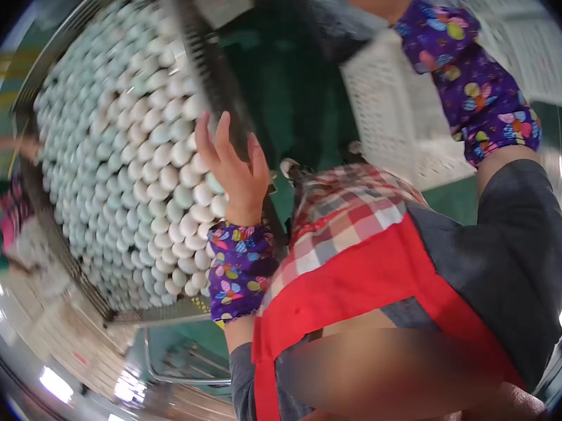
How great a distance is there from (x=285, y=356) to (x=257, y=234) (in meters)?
0.181

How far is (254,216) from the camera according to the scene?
1.037 ft

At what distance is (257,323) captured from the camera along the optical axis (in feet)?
0.862

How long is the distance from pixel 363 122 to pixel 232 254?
46.1 cm

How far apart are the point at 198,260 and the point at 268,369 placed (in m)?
0.407

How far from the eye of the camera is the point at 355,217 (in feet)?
0.788

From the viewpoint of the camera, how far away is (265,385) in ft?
0.607

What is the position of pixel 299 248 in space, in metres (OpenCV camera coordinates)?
(0.023, 0.049, 0.274)

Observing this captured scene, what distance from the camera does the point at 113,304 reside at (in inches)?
24.18

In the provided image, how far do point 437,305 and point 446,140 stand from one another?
0.607 meters

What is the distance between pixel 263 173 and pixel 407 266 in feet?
0.658

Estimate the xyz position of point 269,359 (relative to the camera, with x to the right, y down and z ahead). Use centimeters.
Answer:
(-1.5, 17.6, 21.1)

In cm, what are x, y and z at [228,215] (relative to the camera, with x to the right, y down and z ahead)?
(-7.8, 0.7, 31.5)

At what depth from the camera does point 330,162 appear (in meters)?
1.168

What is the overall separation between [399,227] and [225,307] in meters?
0.282

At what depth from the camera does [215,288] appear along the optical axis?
33.7cm

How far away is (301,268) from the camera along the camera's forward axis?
0.250 meters

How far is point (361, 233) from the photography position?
21.9 cm
